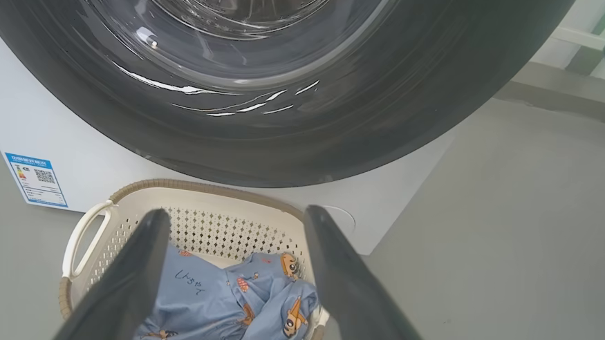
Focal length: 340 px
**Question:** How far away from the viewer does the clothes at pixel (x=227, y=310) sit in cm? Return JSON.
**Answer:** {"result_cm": 38.3}

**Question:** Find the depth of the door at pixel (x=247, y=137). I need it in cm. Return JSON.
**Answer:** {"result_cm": 34.9}

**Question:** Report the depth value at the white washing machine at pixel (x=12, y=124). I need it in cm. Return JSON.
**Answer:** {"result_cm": 36.5}

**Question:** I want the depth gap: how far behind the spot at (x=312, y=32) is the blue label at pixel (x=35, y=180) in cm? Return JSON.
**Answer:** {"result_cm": 8.8}

